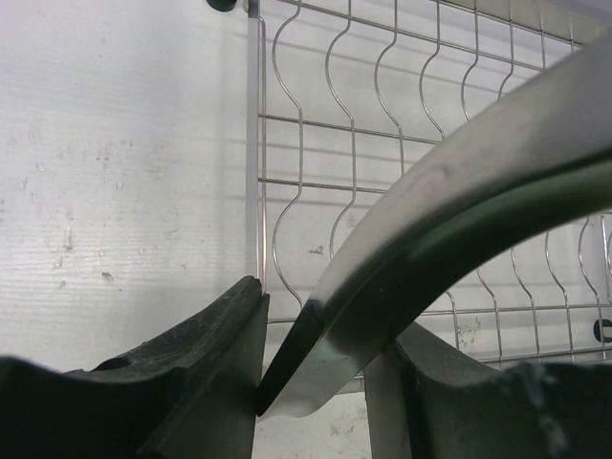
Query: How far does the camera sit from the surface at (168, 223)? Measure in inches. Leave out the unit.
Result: 11
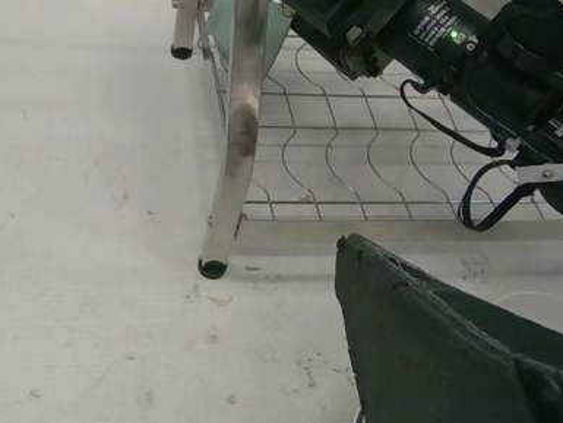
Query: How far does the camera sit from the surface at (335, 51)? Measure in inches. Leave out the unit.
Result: 19
